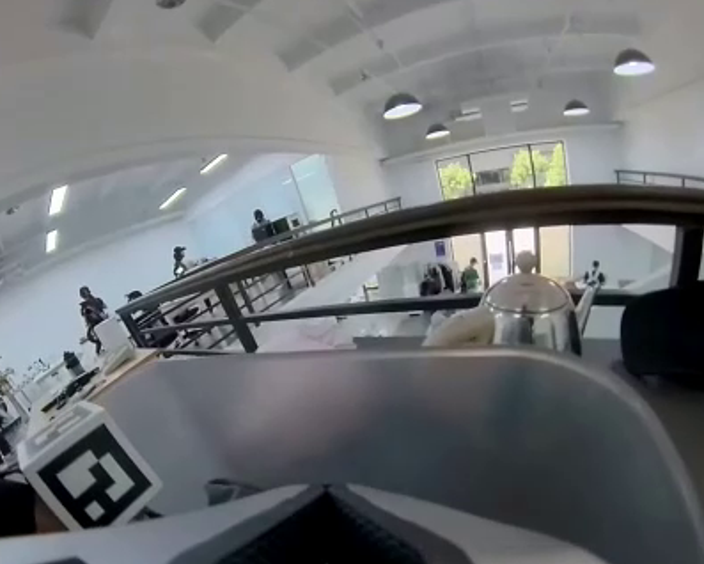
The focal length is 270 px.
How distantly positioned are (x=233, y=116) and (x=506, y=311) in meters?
3.780

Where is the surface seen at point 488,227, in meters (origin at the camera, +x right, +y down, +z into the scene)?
(0.288, -0.123, 0.555)

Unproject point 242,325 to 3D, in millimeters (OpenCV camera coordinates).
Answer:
(-463, 170, 1059)

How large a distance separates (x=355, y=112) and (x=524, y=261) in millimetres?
6530

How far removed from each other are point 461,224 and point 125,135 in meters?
2.883

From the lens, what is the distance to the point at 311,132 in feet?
14.188

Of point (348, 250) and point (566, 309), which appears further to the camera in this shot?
point (348, 250)

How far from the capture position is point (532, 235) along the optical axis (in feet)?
20.842

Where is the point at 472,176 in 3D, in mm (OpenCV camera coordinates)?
(2868, -2612, 6270)

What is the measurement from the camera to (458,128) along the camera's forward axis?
5.737m

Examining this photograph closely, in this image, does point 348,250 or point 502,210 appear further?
point 348,250

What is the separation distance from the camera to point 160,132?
2207 mm

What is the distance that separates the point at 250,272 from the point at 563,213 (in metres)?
0.872

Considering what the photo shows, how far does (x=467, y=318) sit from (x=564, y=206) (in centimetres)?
39.0

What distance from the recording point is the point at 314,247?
754 millimetres

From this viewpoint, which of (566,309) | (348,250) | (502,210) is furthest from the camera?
(348,250)

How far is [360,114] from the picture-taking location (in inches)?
231.63

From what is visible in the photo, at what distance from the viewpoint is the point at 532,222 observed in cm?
50.9

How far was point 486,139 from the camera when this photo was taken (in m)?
5.731

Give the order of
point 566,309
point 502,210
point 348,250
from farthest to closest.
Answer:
1. point 348,250
2. point 502,210
3. point 566,309

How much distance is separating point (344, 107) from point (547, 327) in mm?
6203

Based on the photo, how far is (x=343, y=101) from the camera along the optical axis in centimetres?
523.4
